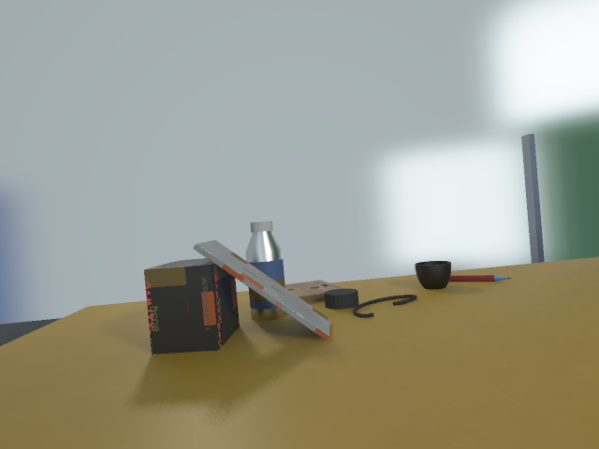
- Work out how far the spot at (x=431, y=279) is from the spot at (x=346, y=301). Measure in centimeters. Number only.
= 15.9
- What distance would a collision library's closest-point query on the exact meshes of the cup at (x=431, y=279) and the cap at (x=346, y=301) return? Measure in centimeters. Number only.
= 12.2
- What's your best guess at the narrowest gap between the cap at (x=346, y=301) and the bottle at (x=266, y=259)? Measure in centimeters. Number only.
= 5.7
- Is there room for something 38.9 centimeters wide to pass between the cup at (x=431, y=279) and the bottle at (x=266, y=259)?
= Nope.
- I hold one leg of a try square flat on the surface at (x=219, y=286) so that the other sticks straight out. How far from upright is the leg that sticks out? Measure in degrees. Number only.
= 90
